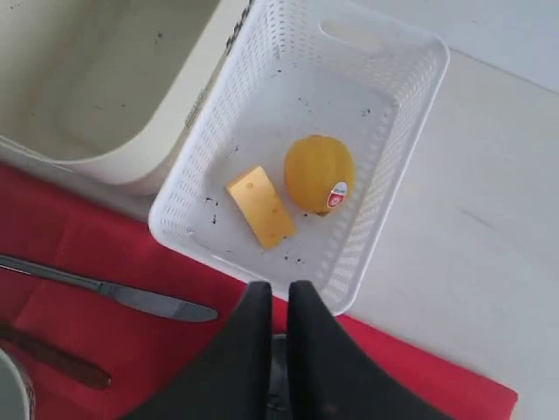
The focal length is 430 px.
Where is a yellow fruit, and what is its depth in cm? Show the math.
Pixel: (319, 173)
Edges: (319, 135), (319, 214)
Span in pixels = 214 - 135 = 79 px
Real span ≈ 6.3 cm
Depth = focal length × real span / span in pixels = 430 × 6.3 / 79 = 34.3 cm
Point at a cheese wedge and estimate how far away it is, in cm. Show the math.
Pixel: (259, 207)
Edges: (245, 218), (280, 197)
Span in pixels = √((280 - 245)² + (218 - 197)²) = 41 px
Real span ≈ 3.3 cm
Depth = focal length × real span / span in pixels = 430 × 3.3 / 41 = 34.6 cm
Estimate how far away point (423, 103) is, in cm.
31.0
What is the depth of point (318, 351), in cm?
8.1
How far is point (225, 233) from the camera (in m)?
0.37
